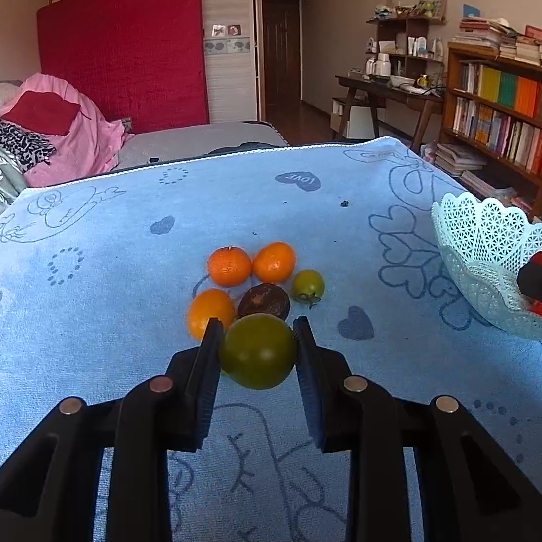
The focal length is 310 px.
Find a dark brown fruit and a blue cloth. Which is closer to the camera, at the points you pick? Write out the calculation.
Dark brown fruit: pixel (267, 298), depth ~ 23.1 cm
Blue cloth: pixel (72, 298), depth ~ 25.8 cm
Depths: 23.1 < 25.8
Closer: dark brown fruit
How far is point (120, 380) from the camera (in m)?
0.194
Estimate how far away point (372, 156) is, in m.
0.538
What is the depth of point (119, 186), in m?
0.463
